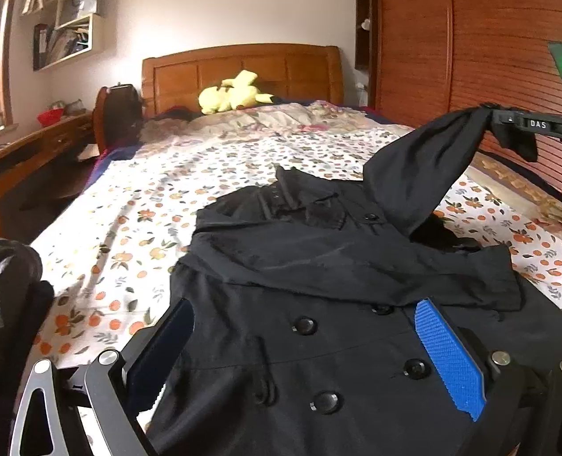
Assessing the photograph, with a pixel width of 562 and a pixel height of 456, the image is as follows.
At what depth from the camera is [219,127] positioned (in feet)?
4.601

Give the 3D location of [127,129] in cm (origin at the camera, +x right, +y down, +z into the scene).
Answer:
(-89.9, -55.4, 131.9)

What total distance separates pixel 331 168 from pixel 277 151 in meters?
0.252

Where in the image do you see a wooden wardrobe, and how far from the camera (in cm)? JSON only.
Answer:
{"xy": [483, 23], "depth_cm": 60.5}

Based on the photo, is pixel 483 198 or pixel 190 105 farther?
pixel 190 105

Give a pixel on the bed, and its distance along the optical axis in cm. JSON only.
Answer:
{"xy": [152, 200], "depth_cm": 60.7}

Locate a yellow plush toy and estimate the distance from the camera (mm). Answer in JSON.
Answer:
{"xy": [229, 96], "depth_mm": 1552}

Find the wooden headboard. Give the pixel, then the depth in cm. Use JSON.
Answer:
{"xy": [211, 69], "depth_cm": 160.9}

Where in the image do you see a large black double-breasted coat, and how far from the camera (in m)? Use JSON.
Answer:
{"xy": [328, 293], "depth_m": 0.309}

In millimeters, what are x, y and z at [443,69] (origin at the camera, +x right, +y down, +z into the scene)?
(736, -741, 936)

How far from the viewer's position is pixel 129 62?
149.7 cm

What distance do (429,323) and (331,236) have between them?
33.2cm

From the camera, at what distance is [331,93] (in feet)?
5.981

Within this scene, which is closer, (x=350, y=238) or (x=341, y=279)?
(x=341, y=279)

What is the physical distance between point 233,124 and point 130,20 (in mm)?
1272

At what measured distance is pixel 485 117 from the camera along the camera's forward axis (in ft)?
0.792

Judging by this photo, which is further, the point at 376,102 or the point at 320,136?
the point at 376,102

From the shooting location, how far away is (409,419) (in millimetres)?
167

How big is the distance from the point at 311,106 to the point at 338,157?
3.147 ft

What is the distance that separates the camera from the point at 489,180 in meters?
0.580

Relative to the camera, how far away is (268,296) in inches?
13.07

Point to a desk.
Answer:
[18,160]

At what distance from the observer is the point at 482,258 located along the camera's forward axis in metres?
0.291
